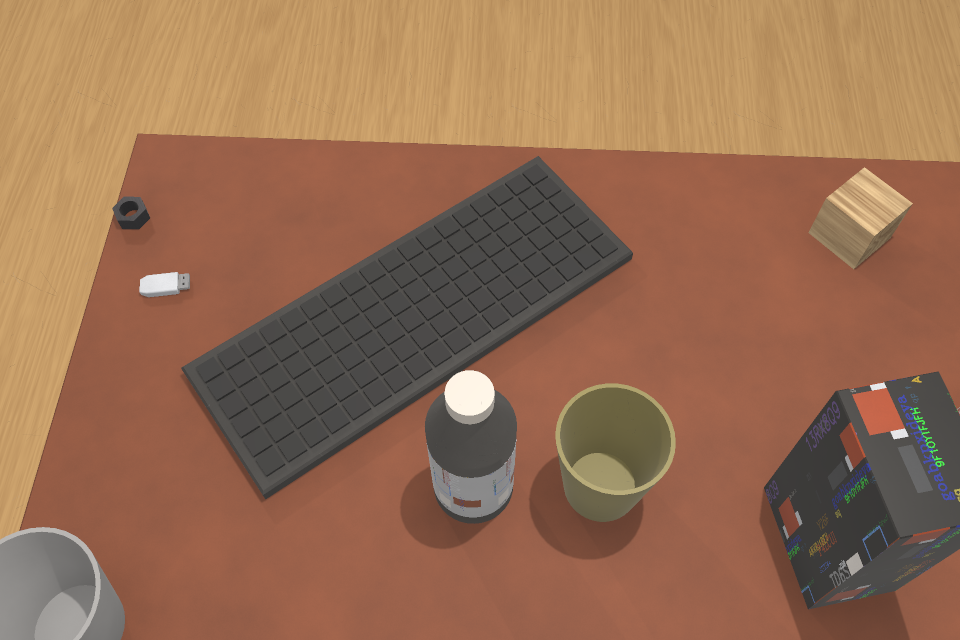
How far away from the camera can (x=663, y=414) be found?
634mm

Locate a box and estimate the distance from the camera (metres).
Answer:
(871, 490), 0.536 metres

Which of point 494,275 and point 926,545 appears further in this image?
point 494,275

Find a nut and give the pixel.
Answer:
(130, 206)

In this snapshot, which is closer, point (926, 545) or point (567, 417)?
point (926, 545)

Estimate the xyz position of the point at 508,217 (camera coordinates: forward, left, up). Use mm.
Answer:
(812, -25, 88)

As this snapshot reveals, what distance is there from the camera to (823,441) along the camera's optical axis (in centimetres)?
58.8

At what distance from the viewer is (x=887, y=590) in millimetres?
658

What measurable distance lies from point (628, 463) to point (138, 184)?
49.9 cm

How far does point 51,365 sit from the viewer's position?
4.741ft

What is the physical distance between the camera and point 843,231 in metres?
0.783

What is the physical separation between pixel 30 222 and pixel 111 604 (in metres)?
1.141

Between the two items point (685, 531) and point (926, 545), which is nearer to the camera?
point (926, 545)

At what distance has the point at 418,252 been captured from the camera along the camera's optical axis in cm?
79.2

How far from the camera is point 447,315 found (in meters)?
0.762

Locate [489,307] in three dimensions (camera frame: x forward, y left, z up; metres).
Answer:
(0.769, -0.008, 0.010)

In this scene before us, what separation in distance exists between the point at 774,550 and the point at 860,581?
83 mm

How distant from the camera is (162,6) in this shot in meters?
1.828

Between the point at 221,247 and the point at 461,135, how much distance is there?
0.905 meters
